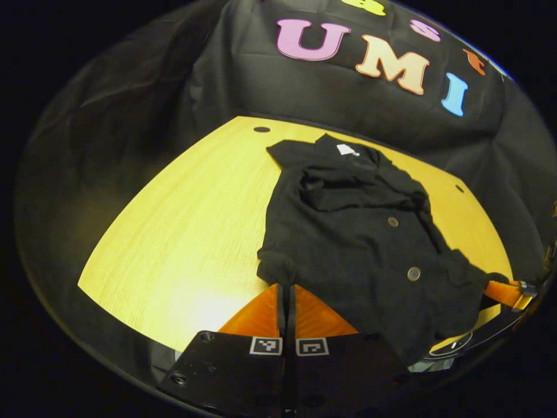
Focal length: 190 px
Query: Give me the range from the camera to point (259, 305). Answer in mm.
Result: 108mm
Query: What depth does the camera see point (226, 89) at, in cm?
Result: 68.1cm
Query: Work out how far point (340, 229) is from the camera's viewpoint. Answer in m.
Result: 0.245m
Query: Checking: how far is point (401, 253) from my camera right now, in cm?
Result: 21.9cm
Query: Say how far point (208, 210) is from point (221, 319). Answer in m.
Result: 0.175m
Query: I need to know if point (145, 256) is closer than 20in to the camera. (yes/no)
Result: yes
